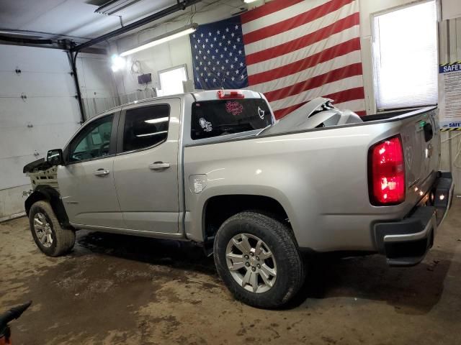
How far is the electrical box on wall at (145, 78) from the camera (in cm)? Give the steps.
Opposite edges: (137, 78), (151, 78)
Real size ~ 38.1 cm
Size in the image = 151 - 137 = 14 px
Focal length ~ 350 px
Depth = focal length * real size / size in the image = 350 * 38.1 / 14 = 952.5 cm
